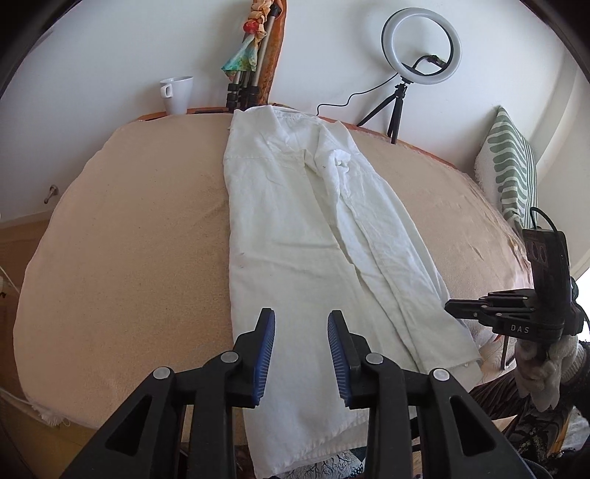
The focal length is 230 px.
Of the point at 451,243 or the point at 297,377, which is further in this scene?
the point at 451,243

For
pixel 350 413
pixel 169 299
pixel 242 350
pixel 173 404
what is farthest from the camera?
pixel 169 299

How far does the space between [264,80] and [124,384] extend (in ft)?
1.965

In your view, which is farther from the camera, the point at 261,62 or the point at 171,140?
the point at 261,62

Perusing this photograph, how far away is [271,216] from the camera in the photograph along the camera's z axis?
0.216 meters

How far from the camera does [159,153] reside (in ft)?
0.932

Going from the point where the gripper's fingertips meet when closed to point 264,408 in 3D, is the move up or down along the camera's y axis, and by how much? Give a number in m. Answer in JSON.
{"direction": "down", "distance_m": 0.066}

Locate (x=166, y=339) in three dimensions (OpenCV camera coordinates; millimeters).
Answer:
(-100, 66, 143)

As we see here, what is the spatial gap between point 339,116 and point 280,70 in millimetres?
229

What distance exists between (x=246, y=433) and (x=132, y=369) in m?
0.096

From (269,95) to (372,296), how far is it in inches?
20.43

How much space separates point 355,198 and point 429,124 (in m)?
0.637

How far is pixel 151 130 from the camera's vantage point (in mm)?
334

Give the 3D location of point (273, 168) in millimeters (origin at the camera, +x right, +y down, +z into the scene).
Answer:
(-31, -107, 271)

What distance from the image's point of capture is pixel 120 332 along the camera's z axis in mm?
132

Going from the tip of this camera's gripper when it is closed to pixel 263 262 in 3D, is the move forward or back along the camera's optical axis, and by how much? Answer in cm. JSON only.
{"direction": "forward", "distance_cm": 5.2}

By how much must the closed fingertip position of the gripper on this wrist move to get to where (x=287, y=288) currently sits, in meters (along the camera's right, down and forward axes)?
(-0.008, -0.007, 0.043)

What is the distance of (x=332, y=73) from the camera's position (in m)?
0.458

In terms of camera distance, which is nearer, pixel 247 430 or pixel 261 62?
pixel 247 430

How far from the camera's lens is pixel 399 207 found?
1.000 ft

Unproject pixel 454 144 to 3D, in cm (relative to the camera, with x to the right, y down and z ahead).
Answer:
(64.6, -44.8, 68.6)

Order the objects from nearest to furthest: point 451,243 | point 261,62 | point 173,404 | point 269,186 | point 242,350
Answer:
point 173,404, point 242,350, point 269,186, point 451,243, point 261,62

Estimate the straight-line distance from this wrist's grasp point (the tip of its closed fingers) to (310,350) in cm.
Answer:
4.0

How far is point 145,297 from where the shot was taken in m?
0.157

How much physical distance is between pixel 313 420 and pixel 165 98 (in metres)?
0.583

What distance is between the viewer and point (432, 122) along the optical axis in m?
0.606

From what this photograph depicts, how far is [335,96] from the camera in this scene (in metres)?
0.520
